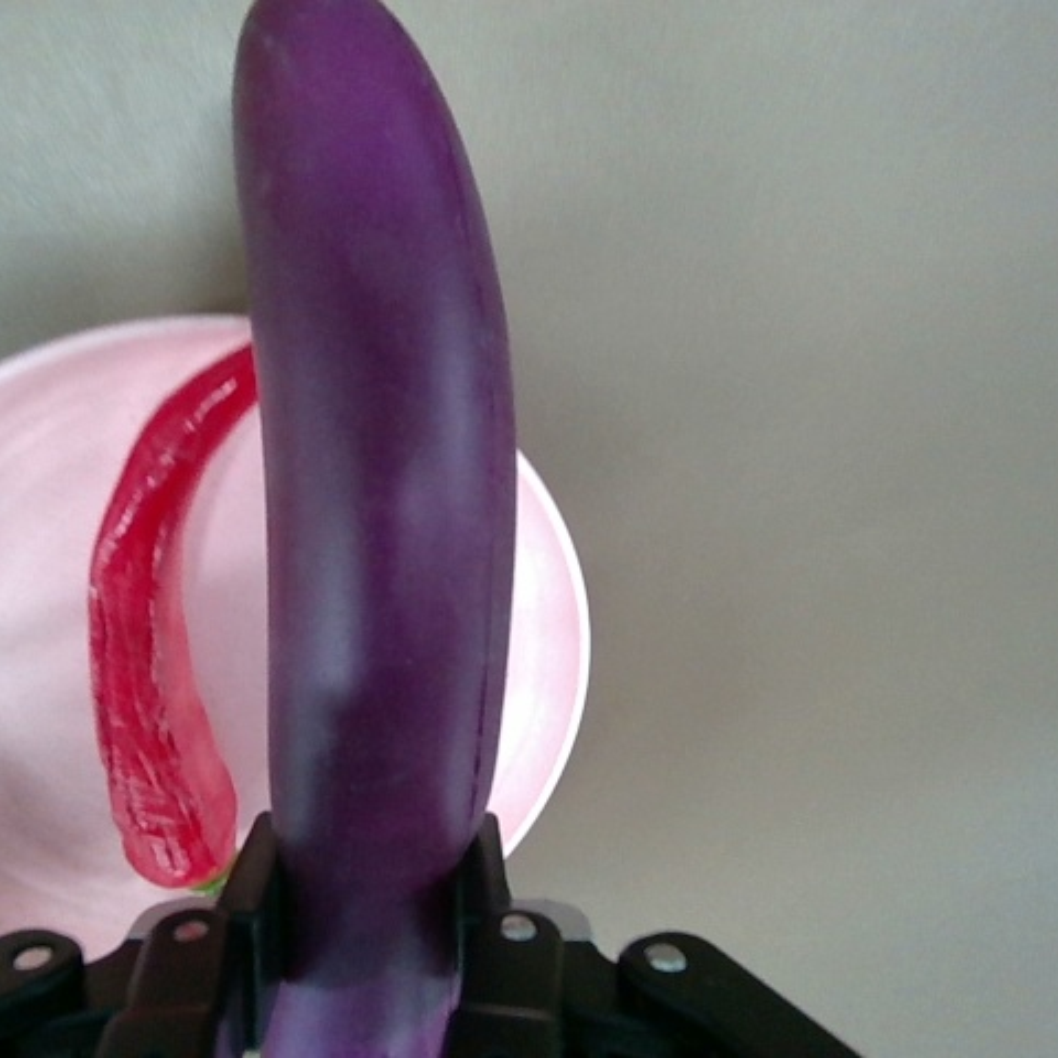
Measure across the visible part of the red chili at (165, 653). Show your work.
True span ≈ 13.1 cm
Edges: (155, 884), (177, 389)
Apparent span = √((177 - 155)² + (884 - 389)²) = 495 px
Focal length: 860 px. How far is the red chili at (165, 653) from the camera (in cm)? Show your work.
Distance from the camera = focal length × true span / apparent span = 860 × 13.1 / 495 = 22.8 cm
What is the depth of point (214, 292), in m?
0.21
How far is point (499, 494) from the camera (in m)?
0.13
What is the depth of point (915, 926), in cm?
36.9
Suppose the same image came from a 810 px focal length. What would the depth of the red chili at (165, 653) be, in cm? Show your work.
Distance from the camera = focal length × true span / apparent span = 810 × 13.1 / 495 = 21.4 cm
